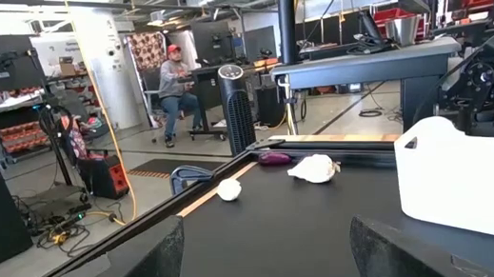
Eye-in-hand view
Distance from the end of the fingers to the white basket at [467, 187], please. Answer in cm. Answer: 27.3
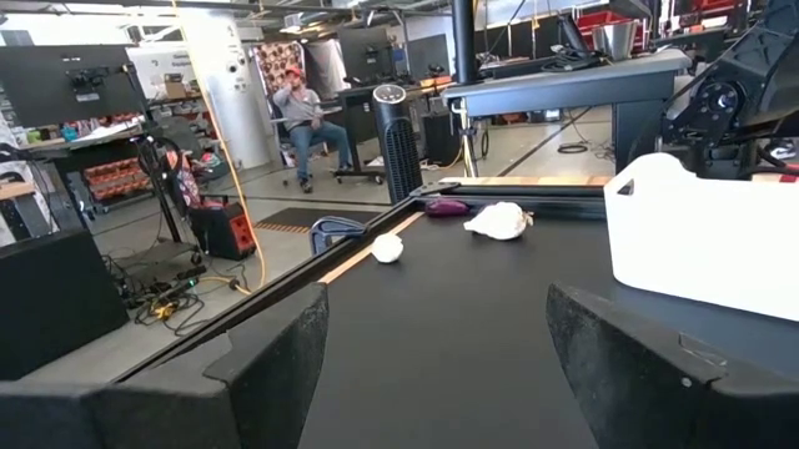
Distance from the end of the fingers to the white basket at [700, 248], please. Answer in cm. Answer: 27.4
